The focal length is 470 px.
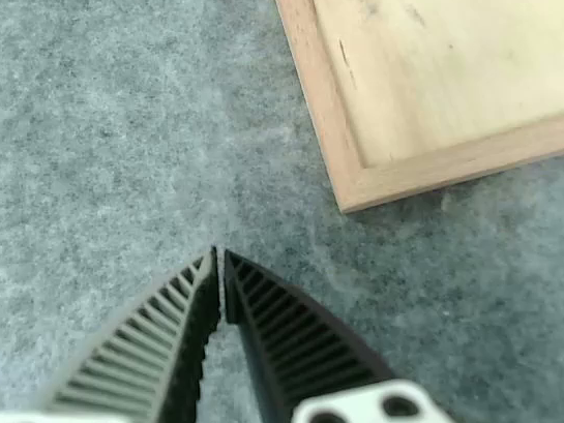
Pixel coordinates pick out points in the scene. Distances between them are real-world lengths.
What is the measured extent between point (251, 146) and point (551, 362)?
111mm

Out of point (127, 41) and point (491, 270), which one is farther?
point (127, 41)

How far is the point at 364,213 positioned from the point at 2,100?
137 mm

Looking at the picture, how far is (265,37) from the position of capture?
16.5cm

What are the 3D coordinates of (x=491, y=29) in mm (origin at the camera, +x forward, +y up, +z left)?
(157, 60, -69)

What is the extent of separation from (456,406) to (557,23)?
12.6 cm

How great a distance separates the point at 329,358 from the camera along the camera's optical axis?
9.0 centimetres

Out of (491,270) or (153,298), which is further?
(491,270)

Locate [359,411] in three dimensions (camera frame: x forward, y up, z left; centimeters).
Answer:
(7.2, -3.0, -1.2)

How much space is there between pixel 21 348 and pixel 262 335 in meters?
0.099

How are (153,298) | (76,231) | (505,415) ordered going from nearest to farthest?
(153,298) < (505,415) < (76,231)

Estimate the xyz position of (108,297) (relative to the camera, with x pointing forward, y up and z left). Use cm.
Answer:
(15.2, -2.8, 5.7)

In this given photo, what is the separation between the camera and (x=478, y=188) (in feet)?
0.489

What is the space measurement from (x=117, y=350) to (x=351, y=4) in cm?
13.4

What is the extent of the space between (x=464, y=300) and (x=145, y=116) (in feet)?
0.396

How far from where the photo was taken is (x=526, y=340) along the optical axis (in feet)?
0.459

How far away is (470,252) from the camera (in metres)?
0.146

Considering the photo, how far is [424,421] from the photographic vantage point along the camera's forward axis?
7.1cm

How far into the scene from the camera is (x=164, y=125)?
0.162 meters

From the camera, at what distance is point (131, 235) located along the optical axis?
155mm

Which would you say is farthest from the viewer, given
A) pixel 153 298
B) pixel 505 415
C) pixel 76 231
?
pixel 76 231

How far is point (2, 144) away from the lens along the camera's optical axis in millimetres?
165
